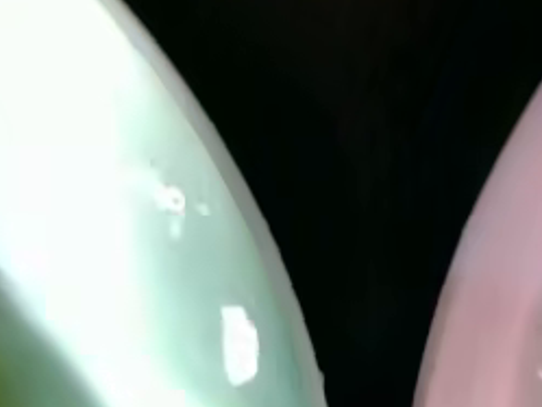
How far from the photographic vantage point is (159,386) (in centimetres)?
11.1

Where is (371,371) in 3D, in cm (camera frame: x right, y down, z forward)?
(1.4, 2.4, 10.0)

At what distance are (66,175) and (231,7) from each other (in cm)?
3.5

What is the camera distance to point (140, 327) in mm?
109

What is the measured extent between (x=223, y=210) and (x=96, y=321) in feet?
0.10

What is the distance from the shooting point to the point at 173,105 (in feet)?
0.33

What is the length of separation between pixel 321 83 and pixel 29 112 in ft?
0.14

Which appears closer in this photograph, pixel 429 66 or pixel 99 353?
pixel 429 66

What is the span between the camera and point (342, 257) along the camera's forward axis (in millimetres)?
99

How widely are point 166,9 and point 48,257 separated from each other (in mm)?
42

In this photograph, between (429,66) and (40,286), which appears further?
(40,286)

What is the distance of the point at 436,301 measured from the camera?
9.6cm

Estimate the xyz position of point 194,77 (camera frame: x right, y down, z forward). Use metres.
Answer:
(-0.010, -0.017, 0.100)

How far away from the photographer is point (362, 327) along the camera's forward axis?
0.326ft

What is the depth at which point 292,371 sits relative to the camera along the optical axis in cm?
10.0

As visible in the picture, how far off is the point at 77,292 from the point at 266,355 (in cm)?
3.2

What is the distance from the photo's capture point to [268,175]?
10.0 centimetres

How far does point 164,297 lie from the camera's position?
10.7cm

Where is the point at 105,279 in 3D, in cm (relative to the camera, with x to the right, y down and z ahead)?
(-2.5, 1.2, 10.9)

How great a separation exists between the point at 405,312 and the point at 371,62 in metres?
0.03
